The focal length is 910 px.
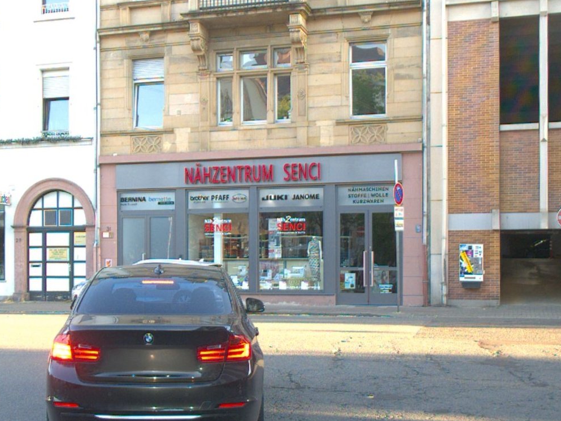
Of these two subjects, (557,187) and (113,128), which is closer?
(557,187)

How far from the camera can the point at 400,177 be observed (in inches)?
1086

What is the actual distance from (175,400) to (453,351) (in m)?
7.69

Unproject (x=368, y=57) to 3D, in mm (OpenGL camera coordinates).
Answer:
(2924, 4846, -30940)

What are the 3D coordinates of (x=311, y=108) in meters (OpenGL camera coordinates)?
(0.94, 2.98, -28.42)

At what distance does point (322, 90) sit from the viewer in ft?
93.1

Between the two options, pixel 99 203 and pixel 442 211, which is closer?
pixel 442 211

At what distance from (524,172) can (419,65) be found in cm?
429

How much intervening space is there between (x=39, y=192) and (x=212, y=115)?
259 inches

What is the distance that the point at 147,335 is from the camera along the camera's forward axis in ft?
21.8

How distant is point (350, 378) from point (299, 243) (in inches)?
806

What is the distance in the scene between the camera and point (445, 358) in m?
12.8

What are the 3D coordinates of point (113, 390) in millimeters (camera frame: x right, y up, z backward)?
(-1225, -1261, -6594)

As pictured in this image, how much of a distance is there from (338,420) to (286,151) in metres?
20.2

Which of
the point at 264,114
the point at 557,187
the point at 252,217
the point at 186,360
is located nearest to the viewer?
the point at 186,360

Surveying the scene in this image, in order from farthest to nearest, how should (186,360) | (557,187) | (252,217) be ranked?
(252,217), (557,187), (186,360)

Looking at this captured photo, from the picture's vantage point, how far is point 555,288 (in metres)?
29.4

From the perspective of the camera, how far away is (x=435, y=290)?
89.2 ft

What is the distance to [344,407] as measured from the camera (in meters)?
9.09

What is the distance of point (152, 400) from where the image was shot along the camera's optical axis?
6.55 meters

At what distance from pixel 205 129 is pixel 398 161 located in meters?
6.77

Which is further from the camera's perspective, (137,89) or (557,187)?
(137,89)

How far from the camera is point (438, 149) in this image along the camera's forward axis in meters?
27.4
